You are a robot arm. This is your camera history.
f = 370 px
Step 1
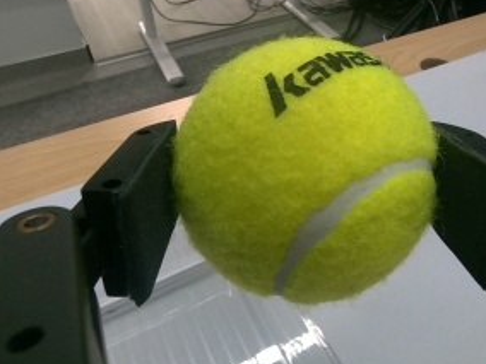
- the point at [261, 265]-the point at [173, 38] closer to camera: The point at [261, 265]
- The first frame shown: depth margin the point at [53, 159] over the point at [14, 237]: 304mm
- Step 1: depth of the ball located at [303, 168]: 62mm
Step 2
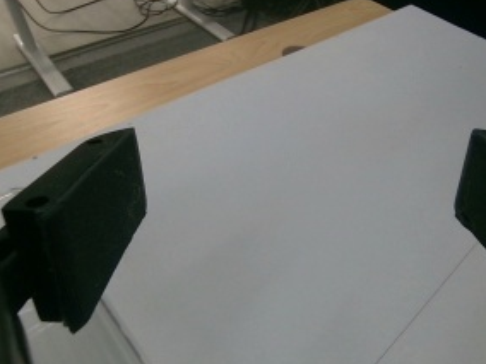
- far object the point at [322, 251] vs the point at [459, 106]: The point at [459, 106]
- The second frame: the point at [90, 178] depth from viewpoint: 78mm
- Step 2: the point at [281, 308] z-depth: 247mm
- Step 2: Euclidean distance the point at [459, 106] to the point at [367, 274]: 269mm
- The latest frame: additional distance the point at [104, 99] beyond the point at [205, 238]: 147mm
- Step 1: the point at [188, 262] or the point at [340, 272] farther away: The point at [188, 262]
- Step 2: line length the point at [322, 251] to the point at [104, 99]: 299mm
